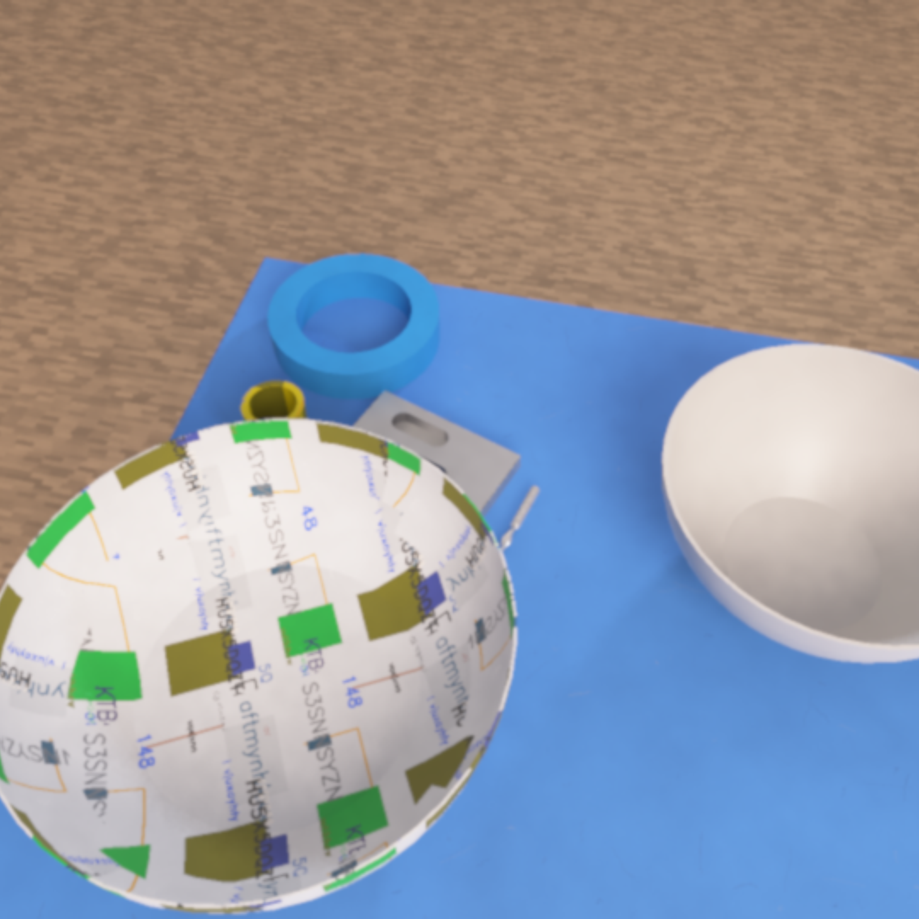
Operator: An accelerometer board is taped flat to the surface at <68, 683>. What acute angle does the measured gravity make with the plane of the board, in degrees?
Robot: 43 degrees
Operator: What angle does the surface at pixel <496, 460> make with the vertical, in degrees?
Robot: 90 degrees
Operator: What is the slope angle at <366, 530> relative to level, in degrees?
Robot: 43 degrees
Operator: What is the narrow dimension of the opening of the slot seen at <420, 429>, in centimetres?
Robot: 1.4 cm
